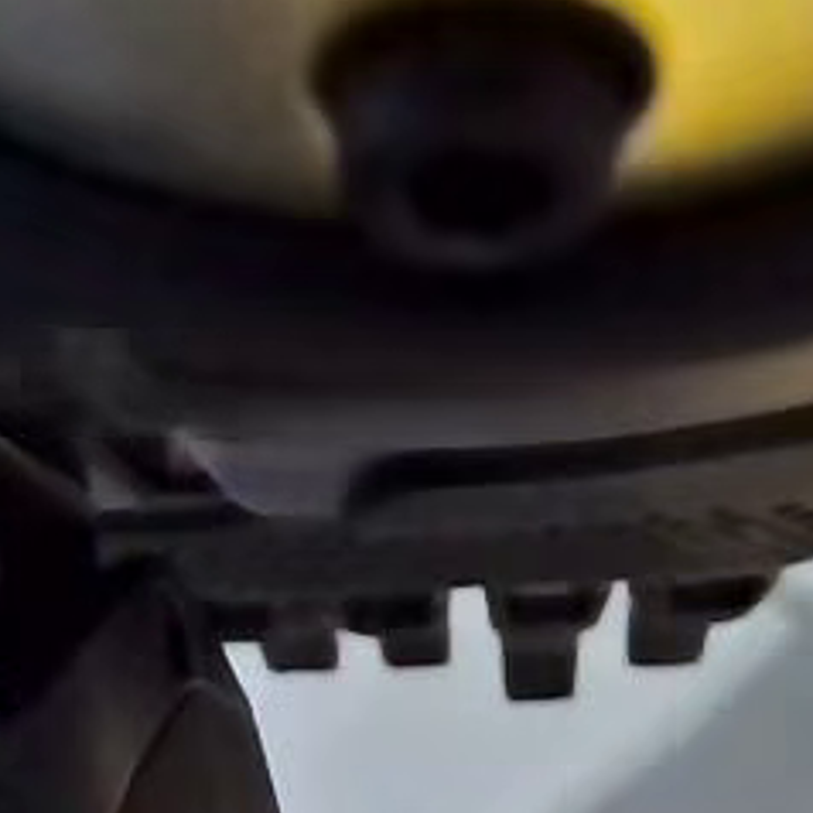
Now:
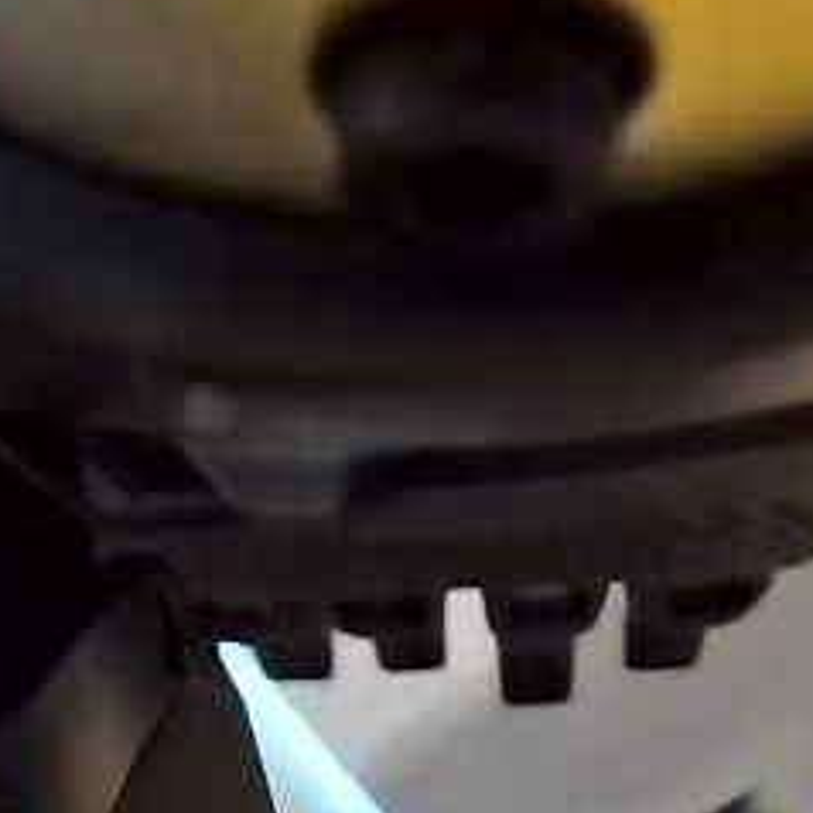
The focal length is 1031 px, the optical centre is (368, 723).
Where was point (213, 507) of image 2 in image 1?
on the gripper
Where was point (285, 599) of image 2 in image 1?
on the gripper
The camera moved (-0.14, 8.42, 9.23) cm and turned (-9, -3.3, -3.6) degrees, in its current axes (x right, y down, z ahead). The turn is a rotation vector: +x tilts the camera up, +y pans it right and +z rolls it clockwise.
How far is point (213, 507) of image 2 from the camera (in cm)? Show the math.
Same point in image 1: it moves with the camera, so can't triangulate
Estimated depth ≈ 6.8 cm
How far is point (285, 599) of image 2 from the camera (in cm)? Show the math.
Same point in image 1: it moves with the camera, so can't triangulate
Estimated depth ≈ 7.8 cm
